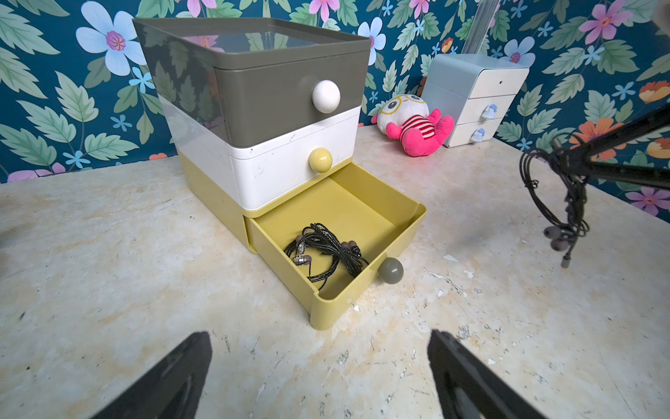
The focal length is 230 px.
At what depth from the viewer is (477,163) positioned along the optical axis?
0.571m

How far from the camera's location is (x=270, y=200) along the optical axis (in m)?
0.272

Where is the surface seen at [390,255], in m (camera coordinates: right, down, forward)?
(0.081, 0.051, 0.284)

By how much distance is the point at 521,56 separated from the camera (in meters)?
0.602

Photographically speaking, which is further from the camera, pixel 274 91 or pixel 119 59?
pixel 119 59

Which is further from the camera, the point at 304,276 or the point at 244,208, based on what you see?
the point at 244,208

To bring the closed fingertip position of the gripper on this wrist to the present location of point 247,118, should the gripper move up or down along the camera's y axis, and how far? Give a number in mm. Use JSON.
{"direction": "up", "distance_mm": 124}

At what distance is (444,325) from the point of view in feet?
0.870

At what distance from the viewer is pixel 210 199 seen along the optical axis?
1.101 feet

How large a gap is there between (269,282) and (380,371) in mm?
150

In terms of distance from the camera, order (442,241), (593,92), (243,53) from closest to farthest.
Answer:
(243,53) < (442,241) < (593,92)

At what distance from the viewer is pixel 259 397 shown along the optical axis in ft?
0.677

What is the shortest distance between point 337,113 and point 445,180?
0.326 metres

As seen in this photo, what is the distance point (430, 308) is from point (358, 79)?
0.270 m

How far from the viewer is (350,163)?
371 mm

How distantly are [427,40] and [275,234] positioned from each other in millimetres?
654

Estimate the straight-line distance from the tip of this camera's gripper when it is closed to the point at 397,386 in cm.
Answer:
17.7

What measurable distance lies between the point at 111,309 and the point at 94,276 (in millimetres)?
58

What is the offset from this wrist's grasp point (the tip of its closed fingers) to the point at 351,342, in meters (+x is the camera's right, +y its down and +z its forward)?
(0.029, 0.079, 0.150)

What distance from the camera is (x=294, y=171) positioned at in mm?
278

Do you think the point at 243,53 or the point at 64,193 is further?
the point at 64,193

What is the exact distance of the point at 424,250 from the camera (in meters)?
0.345

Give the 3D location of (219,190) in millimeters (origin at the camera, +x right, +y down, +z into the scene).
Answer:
(-131, -23, 294)

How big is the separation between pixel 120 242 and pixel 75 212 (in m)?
0.109

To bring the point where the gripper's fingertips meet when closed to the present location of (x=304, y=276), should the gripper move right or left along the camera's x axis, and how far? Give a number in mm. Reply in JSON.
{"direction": "left", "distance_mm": 20}

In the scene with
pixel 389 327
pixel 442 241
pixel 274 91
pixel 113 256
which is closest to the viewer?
pixel 274 91

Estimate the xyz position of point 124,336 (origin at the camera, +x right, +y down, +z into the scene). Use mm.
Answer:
(-199, 118, 233)
